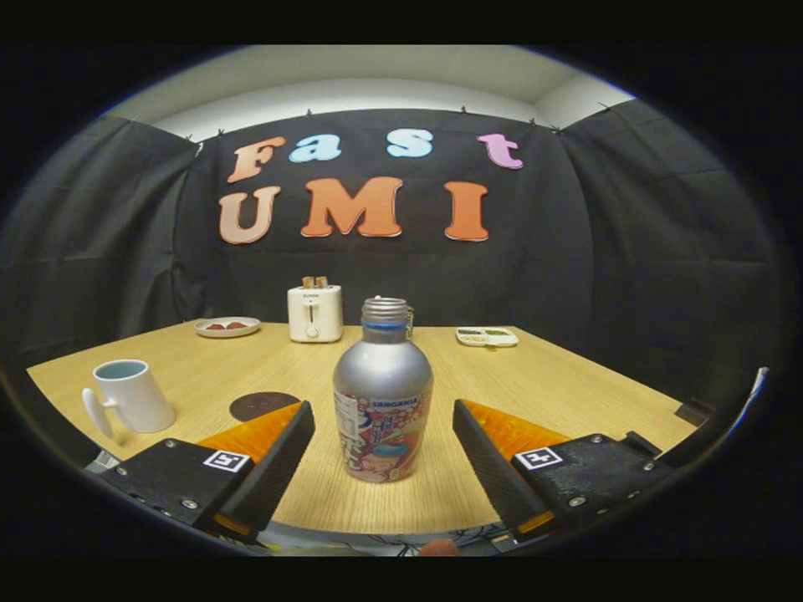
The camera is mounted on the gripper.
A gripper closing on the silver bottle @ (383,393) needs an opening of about three inches.
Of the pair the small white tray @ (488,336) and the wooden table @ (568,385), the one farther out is the small white tray.
